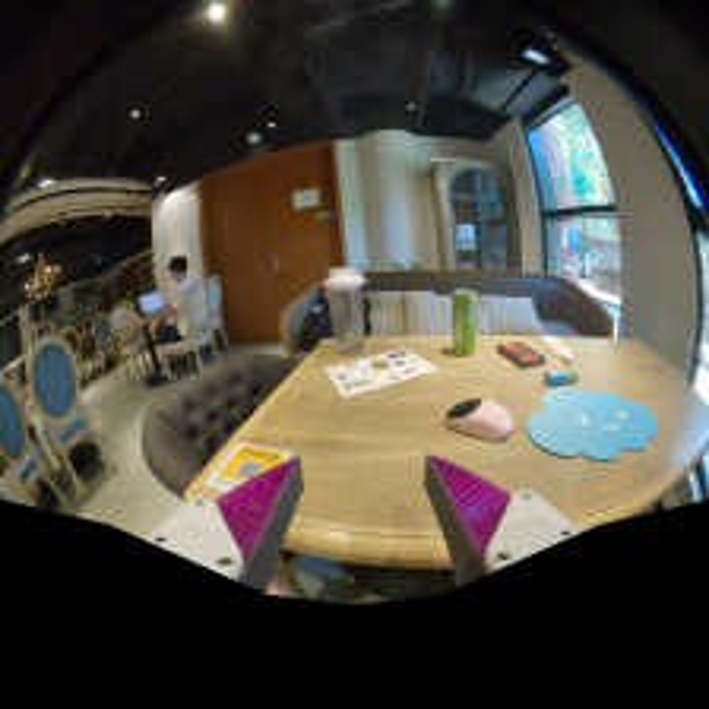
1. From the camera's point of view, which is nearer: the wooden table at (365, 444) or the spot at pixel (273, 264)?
the wooden table at (365, 444)
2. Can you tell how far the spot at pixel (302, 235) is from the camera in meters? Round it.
3.0 m
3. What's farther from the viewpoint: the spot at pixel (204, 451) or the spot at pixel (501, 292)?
the spot at pixel (501, 292)
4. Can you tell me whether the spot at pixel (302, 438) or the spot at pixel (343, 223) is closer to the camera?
the spot at pixel (302, 438)
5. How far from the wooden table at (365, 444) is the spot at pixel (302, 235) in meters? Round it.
3.1 m
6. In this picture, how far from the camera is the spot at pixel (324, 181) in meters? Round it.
2.8 m
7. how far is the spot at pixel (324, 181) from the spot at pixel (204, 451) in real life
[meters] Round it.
3.1 m
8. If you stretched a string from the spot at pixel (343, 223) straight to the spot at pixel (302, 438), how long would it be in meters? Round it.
2.9 m
